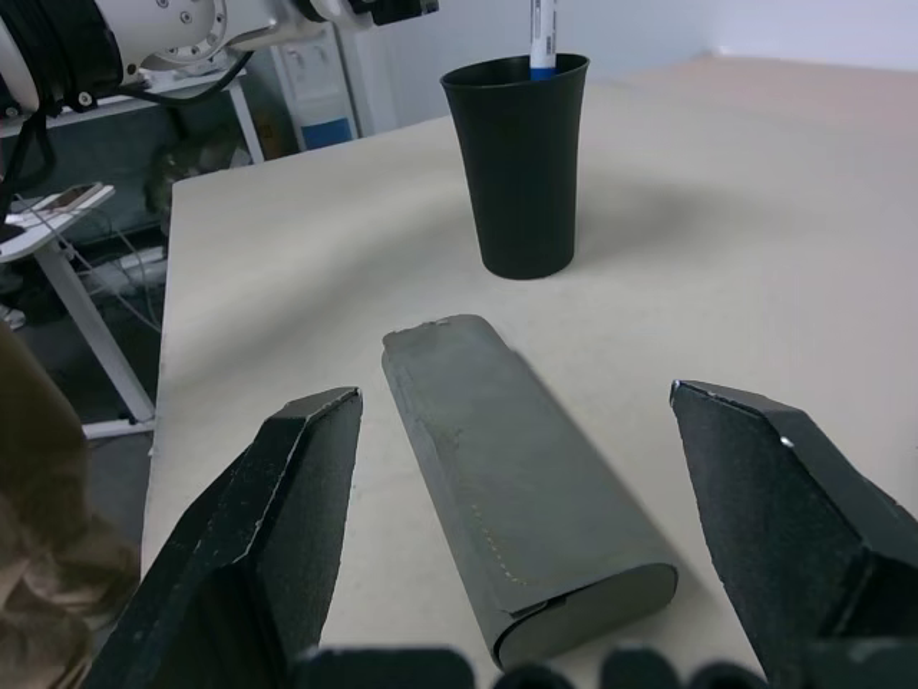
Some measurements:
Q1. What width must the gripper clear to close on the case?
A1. 55 millimetres

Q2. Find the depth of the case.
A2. 170 millimetres

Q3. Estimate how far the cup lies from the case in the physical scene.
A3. 182 millimetres

